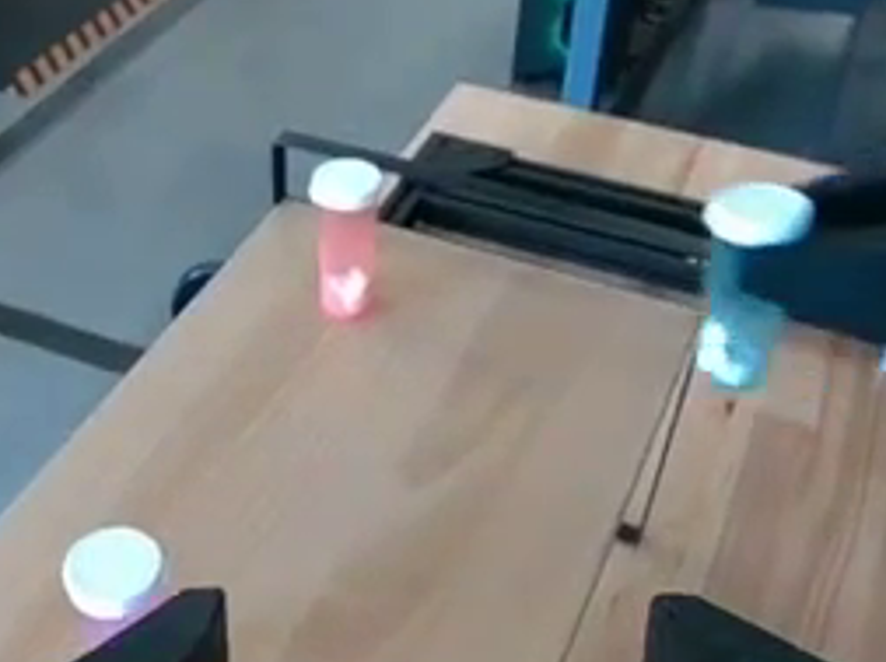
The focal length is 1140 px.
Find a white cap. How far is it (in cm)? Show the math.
Position in the image: (754, 211)
Opposite edges: (705, 215), (814, 215)
Size in pixels = 814 - 705 = 109 px
True size ~ 3.1 cm
Distance from the camera = focal length * true size / size in pixels = 1140 * 3.1 / 109 = 32.4 cm
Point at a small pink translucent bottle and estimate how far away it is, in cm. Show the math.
Position in the image: (341, 183)
Opposite edges: (344, 159), (344, 316)
Size in pixels = 316 - 159 = 157 px
True size ~ 6.3 cm
Distance from the camera = focal length * true size / size in pixels = 1140 * 6.3 / 157 = 45.7 cm
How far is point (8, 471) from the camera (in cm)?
174.5
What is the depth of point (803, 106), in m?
2.27
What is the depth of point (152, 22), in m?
2.79
